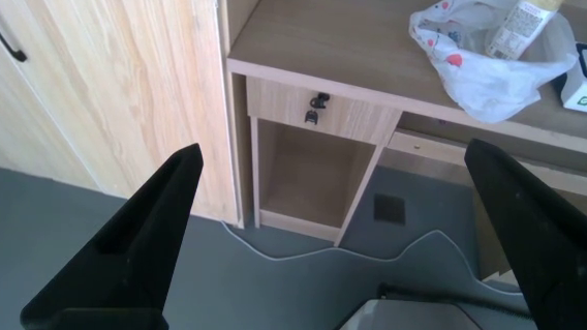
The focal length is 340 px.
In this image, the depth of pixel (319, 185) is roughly 113.0 cm.
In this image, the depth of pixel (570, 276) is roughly 7.8 cm.
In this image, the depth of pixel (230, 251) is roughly 109.8 cm.
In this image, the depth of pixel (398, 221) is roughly 119.2 cm.
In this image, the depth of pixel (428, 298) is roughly 105.4 cm.
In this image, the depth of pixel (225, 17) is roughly 54.1 cm.
